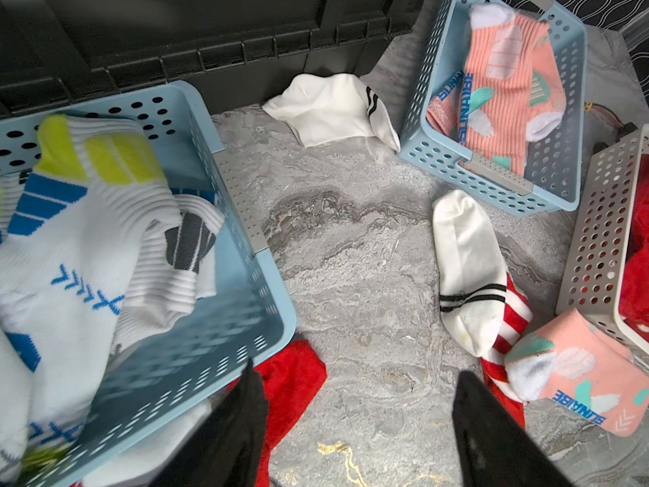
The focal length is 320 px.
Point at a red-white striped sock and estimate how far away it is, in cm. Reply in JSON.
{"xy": [518, 314], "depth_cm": 35.5}
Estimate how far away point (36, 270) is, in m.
0.21
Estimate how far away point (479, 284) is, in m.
0.35
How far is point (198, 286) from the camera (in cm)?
25.2
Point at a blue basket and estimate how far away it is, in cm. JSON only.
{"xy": [183, 363], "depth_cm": 27.1}
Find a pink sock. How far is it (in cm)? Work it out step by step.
Location: (508, 35)
Edges: (463, 81), (530, 93)
Size in pixels = √((530 − 463)² + (93 − 81)²) = 68 px
True size ≈ 8.2 cm
Distance = focal length × true size ÷ size in pixels = 320 × 8.2 ÷ 68 = 38.6 cm
